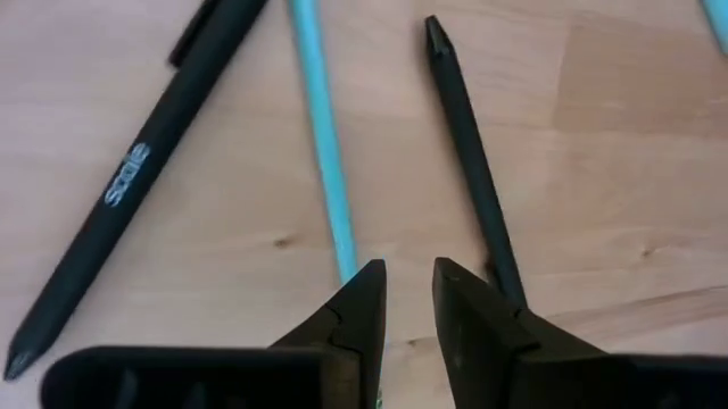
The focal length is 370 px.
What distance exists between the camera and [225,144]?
118 millimetres

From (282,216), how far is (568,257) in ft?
0.47

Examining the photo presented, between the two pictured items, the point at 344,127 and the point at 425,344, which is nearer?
the point at 344,127

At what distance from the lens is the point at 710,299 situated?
239 millimetres

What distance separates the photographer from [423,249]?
15.4cm

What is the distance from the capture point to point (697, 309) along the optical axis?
0.779 feet

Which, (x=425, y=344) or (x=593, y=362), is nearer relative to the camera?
(x=593, y=362)

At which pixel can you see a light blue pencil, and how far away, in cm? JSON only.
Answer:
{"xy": [322, 131], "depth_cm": 12.3}

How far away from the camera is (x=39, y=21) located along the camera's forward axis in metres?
0.10

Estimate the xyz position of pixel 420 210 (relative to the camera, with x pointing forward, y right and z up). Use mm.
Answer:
(149, 21, -1)

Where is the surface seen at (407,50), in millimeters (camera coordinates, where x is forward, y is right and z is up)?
(130, 14, 56)

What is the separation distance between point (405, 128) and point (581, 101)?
86mm

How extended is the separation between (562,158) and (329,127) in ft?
0.36

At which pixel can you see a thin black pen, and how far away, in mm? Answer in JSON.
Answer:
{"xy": [469, 148], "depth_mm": 141}

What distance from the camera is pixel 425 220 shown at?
151 mm

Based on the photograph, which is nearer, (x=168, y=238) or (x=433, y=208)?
(x=168, y=238)

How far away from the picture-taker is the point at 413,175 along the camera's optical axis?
0.14 meters

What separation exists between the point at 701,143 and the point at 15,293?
0.998 ft

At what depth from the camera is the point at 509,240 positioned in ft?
0.53
